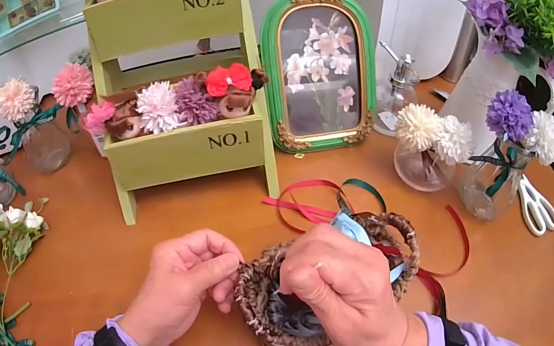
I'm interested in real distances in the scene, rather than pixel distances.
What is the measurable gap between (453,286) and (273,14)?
0.429 m

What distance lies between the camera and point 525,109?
31.0 cm

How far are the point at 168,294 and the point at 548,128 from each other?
0.449 meters

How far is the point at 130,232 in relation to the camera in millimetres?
415

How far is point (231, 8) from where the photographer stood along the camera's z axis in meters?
0.366

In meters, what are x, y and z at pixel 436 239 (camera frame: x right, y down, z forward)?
(0.223, 0.088, 0.412)

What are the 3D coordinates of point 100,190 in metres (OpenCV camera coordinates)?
(-0.280, 0.024, 0.470)

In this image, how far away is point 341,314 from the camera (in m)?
0.201

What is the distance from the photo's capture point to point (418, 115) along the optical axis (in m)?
0.397

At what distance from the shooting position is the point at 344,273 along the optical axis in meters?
0.206

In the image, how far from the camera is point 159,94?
0.346 m

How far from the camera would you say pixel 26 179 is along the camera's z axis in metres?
0.482

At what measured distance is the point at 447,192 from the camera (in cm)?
45.1

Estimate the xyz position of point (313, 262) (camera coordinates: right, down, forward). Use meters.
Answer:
(0.024, 0.058, 0.210)
